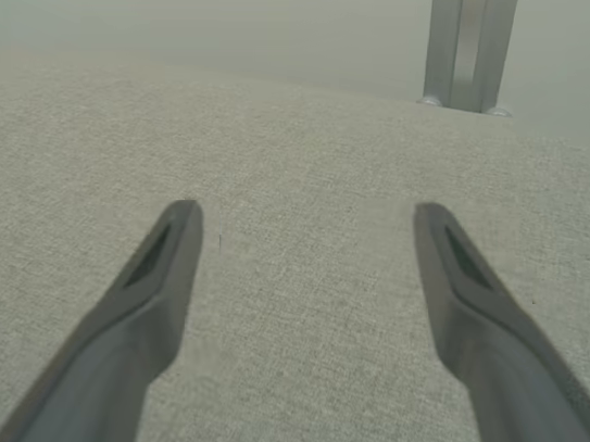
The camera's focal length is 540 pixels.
### Depth comparison between the spot at 155,54 and the spot at 38,161: which is farther?
the spot at 155,54

### Where along the depth axis is the spot at 576,113, counting from the camera (centimetres)?
64.5 cm

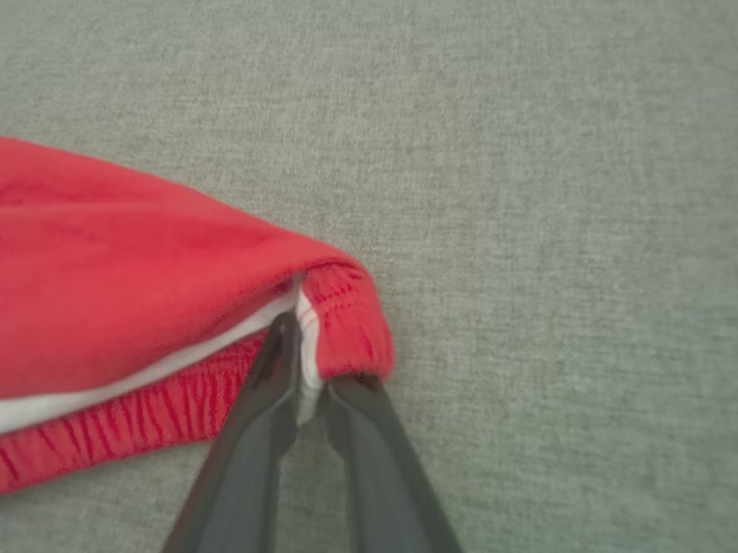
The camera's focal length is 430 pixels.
### Depth comparison between the spot at 378,184 and the spot at 457,427: which is farther?
the spot at 378,184

### Where along the depth axis is the spot at 720,140, counting from the camera (centimetres)?
12.3 cm

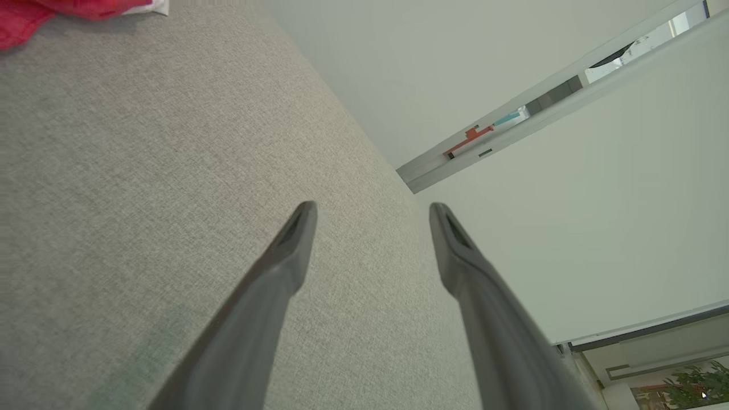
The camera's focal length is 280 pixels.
### Depth comparison between the spot at 408,305 and the spot at 446,259: which is farther?
the spot at 408,305

### Where along the depth axis is the spot at 224,142, counting from the camera (centimetres)?
20.5 cm

